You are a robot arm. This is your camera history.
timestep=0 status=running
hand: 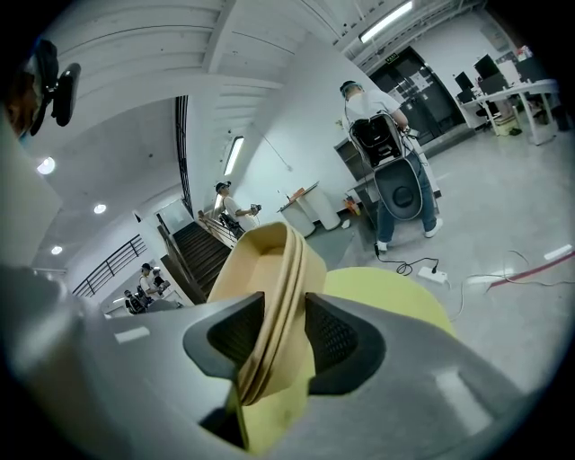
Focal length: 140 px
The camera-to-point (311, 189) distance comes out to 1.1 meters.
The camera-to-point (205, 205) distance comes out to 2.2 meters.
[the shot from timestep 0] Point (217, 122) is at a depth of 1.0 meters.
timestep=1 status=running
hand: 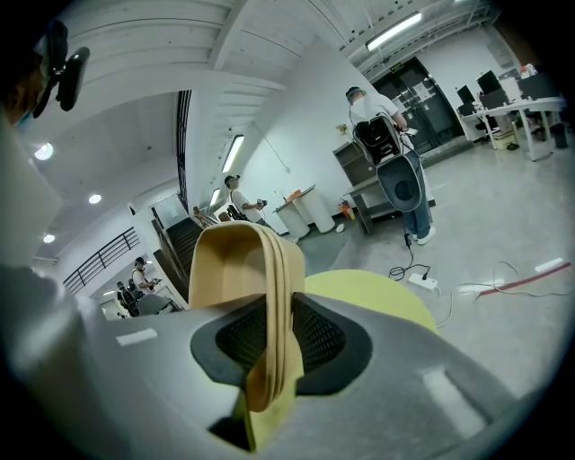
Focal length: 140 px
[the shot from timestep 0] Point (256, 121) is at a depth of 1.3 meters.
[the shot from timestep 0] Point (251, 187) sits 2.0 meters from the camera.
